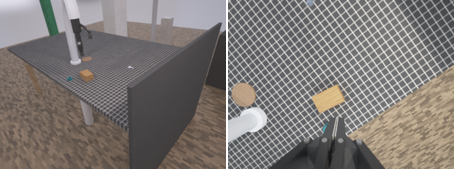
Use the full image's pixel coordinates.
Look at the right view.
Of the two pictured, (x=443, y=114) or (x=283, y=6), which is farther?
(x=443, y=114)

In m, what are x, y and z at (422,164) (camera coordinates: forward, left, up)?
(1.069, -1.083, -1.078)

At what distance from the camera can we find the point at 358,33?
0.28 meters

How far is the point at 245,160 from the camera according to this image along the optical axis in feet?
1.08

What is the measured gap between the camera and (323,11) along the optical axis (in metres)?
0.28

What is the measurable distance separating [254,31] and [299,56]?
0.614 ft

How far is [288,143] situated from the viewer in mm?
318

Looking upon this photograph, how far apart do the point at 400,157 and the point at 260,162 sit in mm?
1504

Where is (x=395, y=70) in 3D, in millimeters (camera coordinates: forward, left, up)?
(282, -192, 50)

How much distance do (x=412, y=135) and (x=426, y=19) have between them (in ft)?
4.42

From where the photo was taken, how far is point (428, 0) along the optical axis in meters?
0.26

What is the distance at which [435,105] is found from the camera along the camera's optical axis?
3.299 ft

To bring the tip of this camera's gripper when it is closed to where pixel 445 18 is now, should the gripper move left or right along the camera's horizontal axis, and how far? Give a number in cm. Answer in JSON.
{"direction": "right", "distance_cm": 35.0}

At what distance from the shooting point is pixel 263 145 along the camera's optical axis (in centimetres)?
32.3

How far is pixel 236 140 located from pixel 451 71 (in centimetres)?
191.8

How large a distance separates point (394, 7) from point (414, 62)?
196mm

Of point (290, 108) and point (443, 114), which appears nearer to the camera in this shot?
point (290, 108)

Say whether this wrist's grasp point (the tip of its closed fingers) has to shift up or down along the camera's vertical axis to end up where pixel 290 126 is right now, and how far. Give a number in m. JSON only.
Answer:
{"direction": "down", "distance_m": 0.109}

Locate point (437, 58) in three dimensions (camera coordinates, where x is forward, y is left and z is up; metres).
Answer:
(0.274, -0.330, 0.089)

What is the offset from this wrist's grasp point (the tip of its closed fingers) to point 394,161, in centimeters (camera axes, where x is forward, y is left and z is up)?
(96.9, -72.3, -99.0)

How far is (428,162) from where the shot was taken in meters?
1.06

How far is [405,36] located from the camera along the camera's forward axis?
272 millimetres

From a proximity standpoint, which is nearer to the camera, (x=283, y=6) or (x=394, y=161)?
(x=283, y=6)

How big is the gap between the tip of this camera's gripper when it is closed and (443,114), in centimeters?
161.5

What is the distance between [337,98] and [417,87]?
0.29 meters
